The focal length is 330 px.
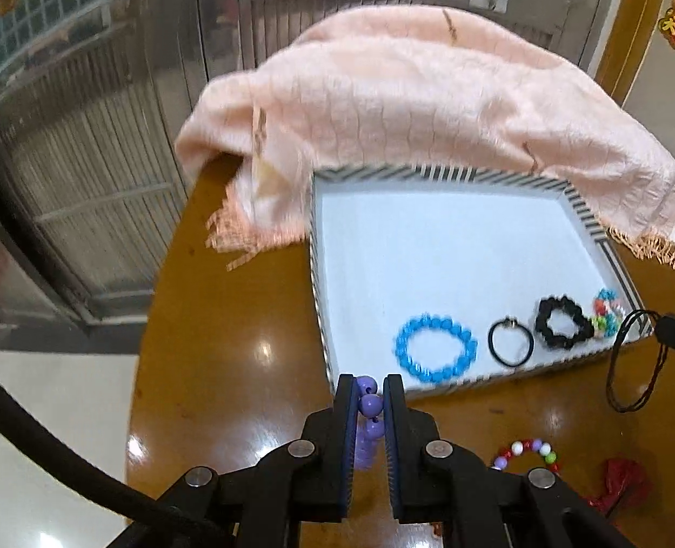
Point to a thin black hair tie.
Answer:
[510, 343]

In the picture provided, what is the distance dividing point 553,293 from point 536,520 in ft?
0.988

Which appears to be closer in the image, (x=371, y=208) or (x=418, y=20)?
(x=371, y=208)

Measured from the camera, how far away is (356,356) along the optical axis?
0.819 ft

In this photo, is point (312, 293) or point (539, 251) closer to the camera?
point (312, 293)

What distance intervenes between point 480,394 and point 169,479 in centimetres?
25.3

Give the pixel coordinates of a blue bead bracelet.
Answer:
(436,349)

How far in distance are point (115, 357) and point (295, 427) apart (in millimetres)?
1255

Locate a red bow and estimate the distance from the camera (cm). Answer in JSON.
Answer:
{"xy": [623, 485], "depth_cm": 15.5}

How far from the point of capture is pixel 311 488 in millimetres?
66

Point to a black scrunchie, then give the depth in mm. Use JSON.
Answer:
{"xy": [563, 323], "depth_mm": 265}

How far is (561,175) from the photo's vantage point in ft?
1.235

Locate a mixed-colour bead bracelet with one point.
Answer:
(526, 452)

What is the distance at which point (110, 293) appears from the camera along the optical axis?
3.576ft

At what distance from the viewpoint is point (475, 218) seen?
339 mm

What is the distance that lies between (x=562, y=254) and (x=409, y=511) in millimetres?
362

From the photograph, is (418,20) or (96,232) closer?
(418,20)

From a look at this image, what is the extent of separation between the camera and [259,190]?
12.14 inches

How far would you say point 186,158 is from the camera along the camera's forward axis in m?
0.405

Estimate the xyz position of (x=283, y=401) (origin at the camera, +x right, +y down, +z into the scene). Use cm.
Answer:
(-4.1, 9.4, 23.2)

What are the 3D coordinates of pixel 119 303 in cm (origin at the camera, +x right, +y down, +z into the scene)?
(-88.0, 9.9, 112.0)

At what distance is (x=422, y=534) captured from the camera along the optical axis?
0.555ft
